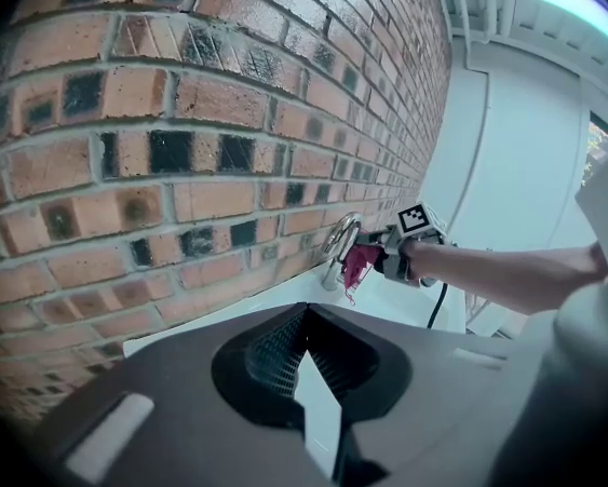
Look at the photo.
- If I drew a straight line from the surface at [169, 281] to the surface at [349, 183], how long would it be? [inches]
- Roughly 16.7 inches in a straight line.
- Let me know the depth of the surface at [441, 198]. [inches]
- Roughly 45.1 inches from the viewpoint.
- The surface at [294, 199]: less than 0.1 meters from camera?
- nope
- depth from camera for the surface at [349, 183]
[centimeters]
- Around 38.8 centimeters.
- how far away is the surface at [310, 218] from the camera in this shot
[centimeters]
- It's roughly 35.3 centimeters from the lens.
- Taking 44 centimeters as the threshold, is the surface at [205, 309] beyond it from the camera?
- nope
